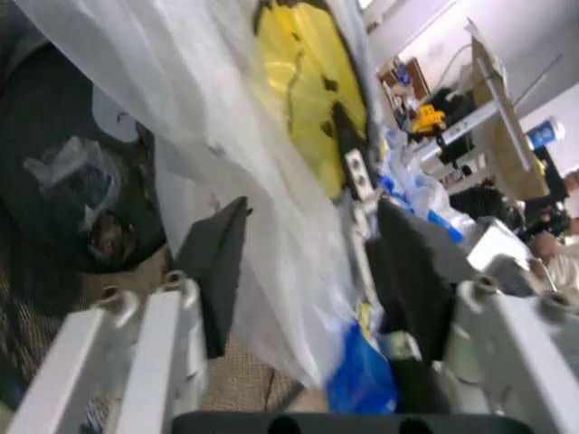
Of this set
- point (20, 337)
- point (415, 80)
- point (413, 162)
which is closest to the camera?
point (20, 337)

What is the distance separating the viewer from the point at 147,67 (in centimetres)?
13.5

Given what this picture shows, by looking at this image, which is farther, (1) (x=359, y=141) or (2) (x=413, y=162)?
(2) (x=413, y=162)

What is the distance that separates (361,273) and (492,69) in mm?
1569

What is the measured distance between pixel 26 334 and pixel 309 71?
43.9cm

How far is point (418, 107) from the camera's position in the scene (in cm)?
404.9

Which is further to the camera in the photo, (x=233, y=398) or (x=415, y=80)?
(x=415, y=80)

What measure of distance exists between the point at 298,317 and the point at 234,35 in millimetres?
132

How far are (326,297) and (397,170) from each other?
977 mm

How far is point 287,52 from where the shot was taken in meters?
0.20

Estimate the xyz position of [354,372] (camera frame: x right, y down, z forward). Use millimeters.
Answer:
(48, 86, 218)

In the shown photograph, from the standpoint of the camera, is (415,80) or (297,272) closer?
(297,272)

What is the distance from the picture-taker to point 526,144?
1.34 m

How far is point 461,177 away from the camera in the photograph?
8.173ft

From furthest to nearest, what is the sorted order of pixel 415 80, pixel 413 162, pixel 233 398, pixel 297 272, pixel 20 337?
1. pixel 415 80
2. pixel 413 162
3. pixel 233 398
4. pixel 20 337
5. pixel 297 272

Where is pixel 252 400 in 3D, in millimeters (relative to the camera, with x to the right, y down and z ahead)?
(-77, 289, 619)

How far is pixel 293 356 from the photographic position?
18.0cm

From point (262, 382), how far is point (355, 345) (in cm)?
49.5

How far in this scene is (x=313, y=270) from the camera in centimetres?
18.2

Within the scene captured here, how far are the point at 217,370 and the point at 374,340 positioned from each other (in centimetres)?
44.6

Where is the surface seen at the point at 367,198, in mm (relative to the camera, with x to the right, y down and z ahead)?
(57, -11, 211)

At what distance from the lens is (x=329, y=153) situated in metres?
0.22

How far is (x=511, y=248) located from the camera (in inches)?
7.41
